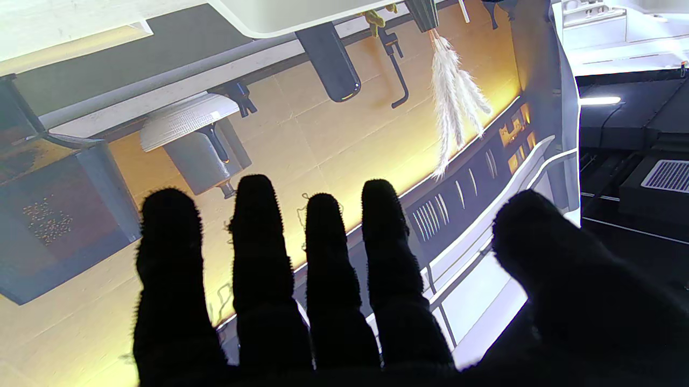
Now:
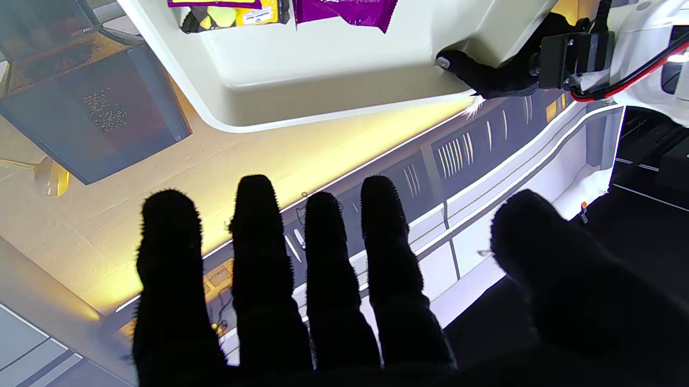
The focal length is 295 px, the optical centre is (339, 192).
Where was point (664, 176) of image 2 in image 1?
[626, 205]
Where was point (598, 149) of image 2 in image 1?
[563, 193]
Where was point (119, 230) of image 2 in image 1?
[59, 352]
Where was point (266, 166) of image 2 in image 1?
hidden
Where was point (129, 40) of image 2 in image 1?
[78, 143]
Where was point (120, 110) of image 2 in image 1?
[65, 217]
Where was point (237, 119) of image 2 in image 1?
hidden
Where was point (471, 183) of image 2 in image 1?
[451, 243]
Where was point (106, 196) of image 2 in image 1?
[45, 315]
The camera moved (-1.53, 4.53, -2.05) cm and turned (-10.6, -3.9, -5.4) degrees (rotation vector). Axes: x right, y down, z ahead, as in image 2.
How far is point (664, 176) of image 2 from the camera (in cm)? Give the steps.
Match in image 1: (626, 205)
Lens distortion: too large to triangulate
Depth ≈ 274.5 cm
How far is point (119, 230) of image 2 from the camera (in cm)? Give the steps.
Match in image 1: (59, 352)
Lens distortion: too large to triangulate
Depth ≈ 46.9 cm
